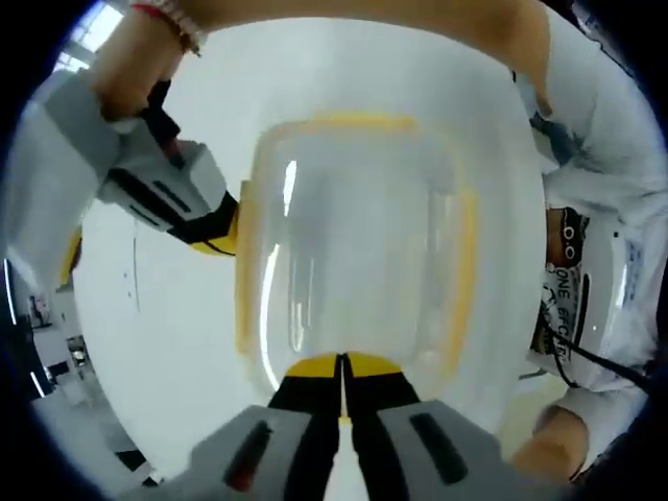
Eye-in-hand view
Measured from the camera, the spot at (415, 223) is 0.193 m away.
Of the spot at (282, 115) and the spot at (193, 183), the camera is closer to the spot at (193, 183).
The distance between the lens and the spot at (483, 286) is 0.186 m.
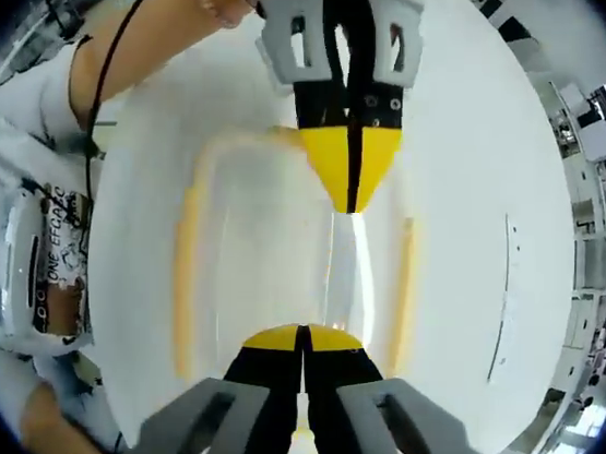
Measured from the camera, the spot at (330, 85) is 0.091 m away.
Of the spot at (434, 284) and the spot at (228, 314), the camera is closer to the spot at (228, 314).
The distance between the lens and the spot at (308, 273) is 0.212 m.
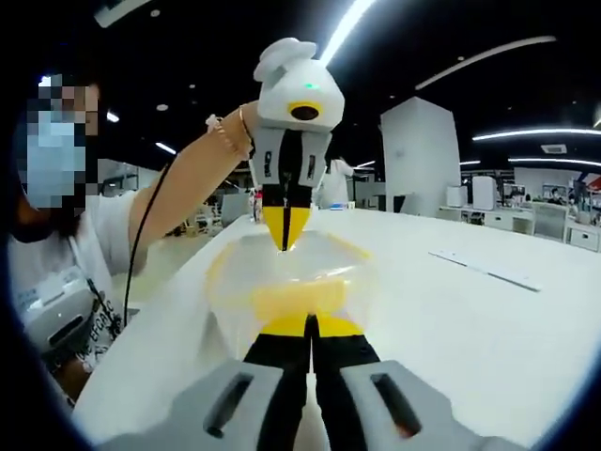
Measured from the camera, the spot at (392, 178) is 3.293 m away.
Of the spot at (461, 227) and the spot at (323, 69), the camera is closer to the spot at (323, 69).
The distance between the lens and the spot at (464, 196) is 2.089 m.
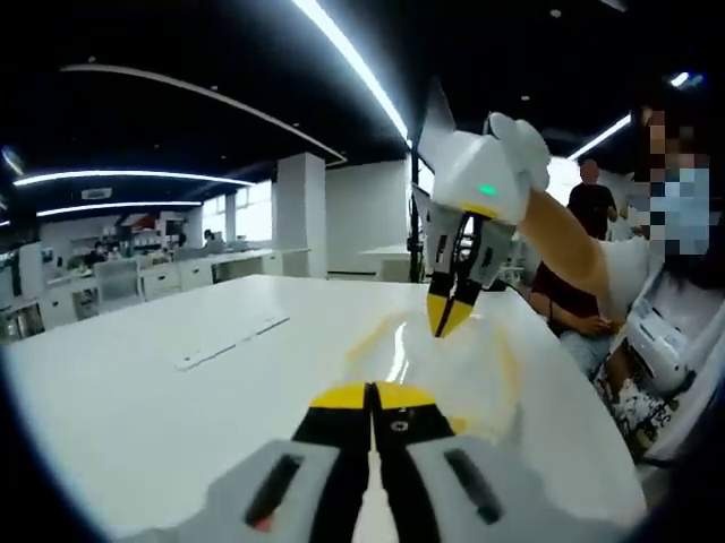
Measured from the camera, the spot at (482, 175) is 0.137 m away.
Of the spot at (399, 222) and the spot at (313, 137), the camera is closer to the spot at (313, 137).
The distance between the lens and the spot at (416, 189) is 0.997 m.
